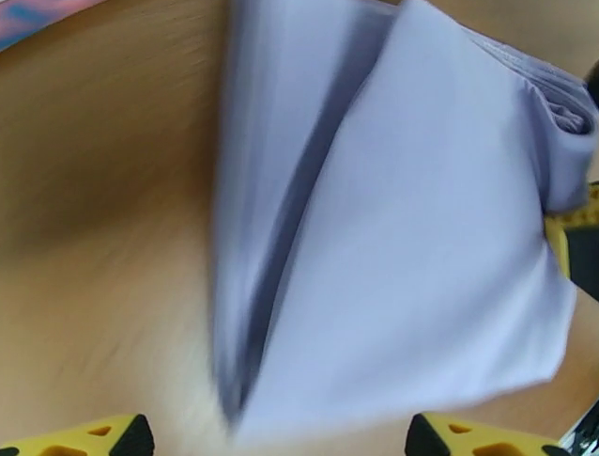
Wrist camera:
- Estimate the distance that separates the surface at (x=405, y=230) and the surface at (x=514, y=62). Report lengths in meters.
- approx. 0.124 m
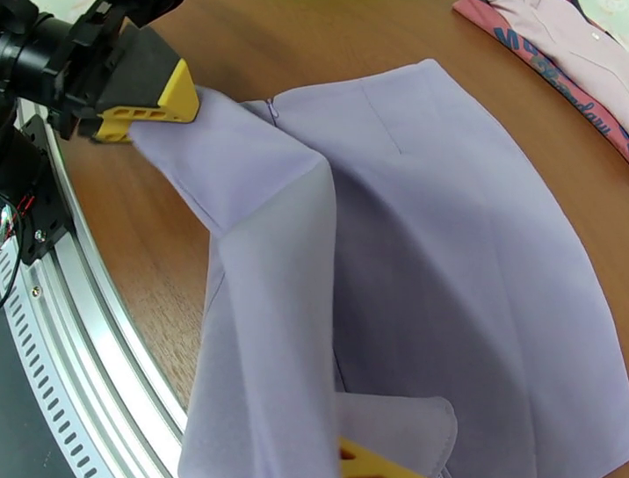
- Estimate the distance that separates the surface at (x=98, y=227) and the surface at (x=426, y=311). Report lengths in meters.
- approx. 0.260 m
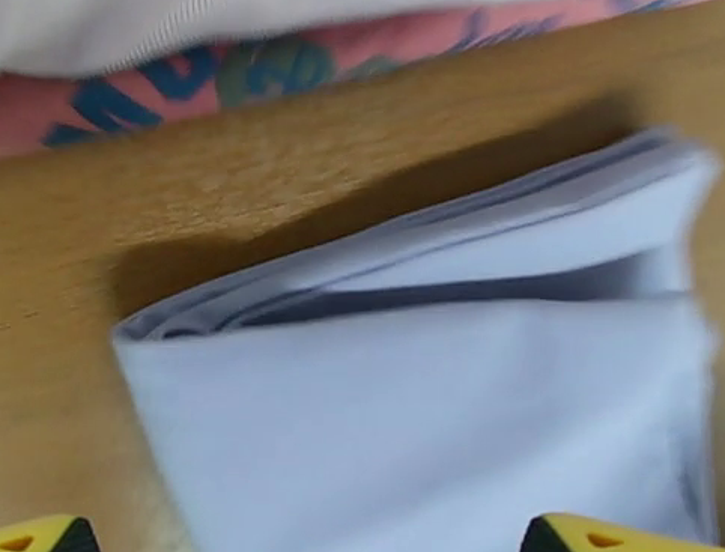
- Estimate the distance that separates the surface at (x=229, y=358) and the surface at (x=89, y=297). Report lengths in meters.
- approx. 0.052 m
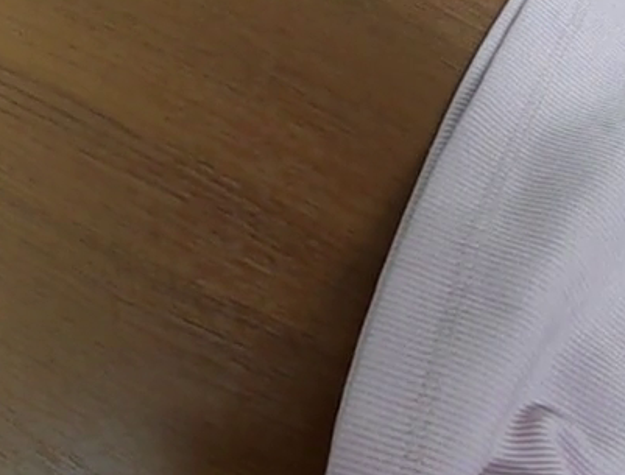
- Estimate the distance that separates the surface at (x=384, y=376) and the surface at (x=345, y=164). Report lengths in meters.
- approx. 0.049 m
